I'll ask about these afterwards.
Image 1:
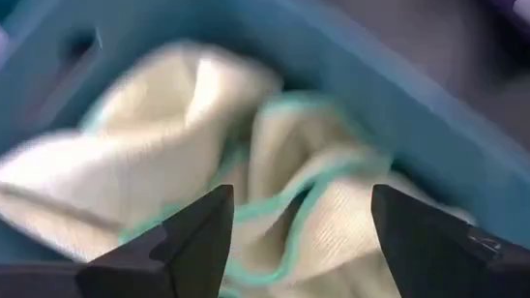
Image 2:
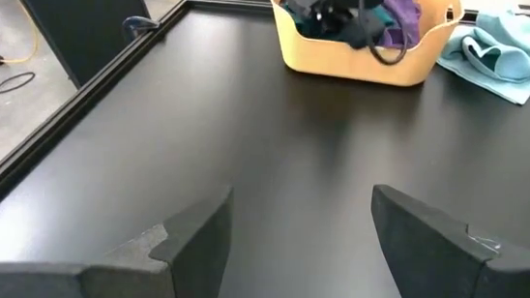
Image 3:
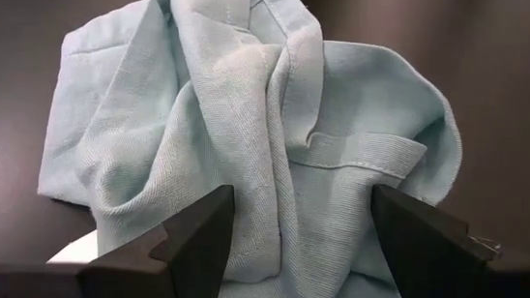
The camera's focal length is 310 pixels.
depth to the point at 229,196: 97mm
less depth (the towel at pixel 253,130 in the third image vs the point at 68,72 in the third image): The towel at pixel 253,130 in the third image
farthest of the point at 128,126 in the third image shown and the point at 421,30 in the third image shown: The point at 421,30 in the third image shown
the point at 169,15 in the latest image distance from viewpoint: 146mm
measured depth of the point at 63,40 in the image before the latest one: 1603mm
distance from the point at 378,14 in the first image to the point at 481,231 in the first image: 231mm
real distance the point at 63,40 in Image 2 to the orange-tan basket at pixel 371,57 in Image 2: 1694mm
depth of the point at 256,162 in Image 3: 113mm
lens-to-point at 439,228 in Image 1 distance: 70mm
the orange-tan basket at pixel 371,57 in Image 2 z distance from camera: 468mm
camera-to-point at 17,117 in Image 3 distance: 185mm
